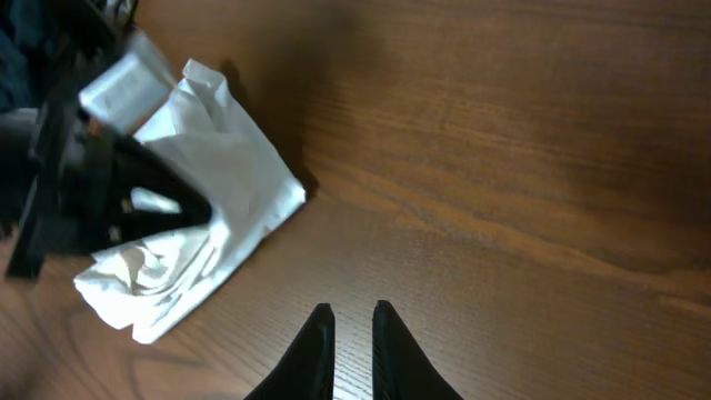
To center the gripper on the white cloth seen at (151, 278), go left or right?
left
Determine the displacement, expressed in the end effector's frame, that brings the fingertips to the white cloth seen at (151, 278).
left 0.180 m, down 0.126 m and forward 0.187 m
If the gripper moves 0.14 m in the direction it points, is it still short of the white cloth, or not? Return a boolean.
true
